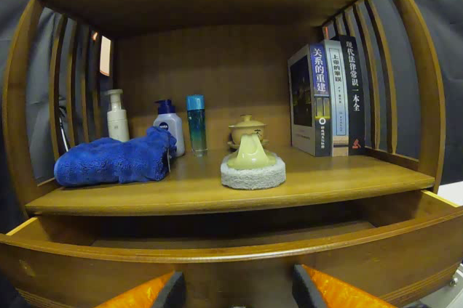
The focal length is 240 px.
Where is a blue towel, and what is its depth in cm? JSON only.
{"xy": [107, 160], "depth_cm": 28.4}
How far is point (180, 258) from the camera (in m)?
0.142
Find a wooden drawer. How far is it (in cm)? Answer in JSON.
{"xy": [389, 241], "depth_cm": 14.5}
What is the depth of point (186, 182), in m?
0.305
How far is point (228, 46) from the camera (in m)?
0.503
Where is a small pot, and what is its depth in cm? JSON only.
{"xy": [246, 127], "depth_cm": 48.4}
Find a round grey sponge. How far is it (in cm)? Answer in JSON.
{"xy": [262, 178], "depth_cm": 25.5}
